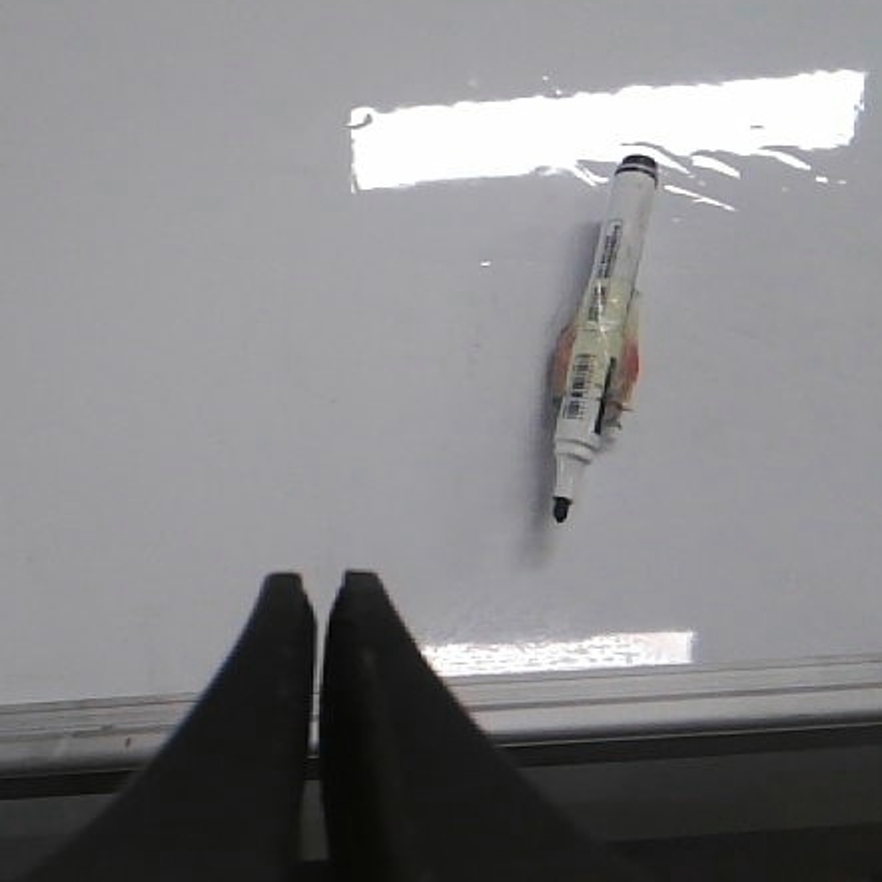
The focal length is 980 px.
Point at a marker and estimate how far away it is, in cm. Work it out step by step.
Location: (595, 348)
Endpoints: (563, 334), (634, 342)
Span in pixels = √((634 - 563)² + (342 - 334)²) = 71 px
Physical span ≈ 2.4 cm
Depth = focal length × physical span / span in pixels = 980 × 2.4 / 71 = 33.1 cm
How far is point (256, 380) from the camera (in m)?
0.348
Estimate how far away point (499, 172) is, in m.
0.381
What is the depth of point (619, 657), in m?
0.320
